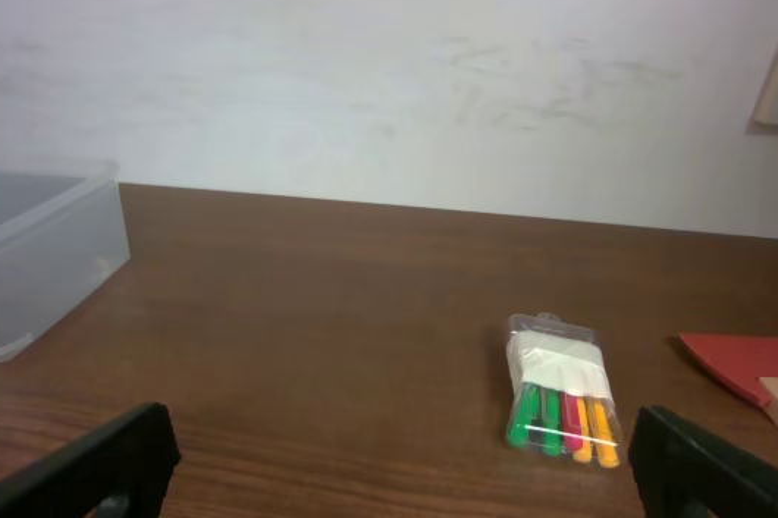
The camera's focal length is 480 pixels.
**Question:** Advance the TCP 10 cm along its approach direction: would it remain short of the container located at (28, 223)? True or false?
**Answer:** True

**Question:** How far is the container located at (28, 223) displaced sideways from the gripper fingers? Answer in cm. A rough figure will do.
**Answer:** left 26

**Question:** From the tips of the fingers, how far is it to the orange spatula? Answer in cm. A rough figure will do. Just the number.
**Answer:** 39

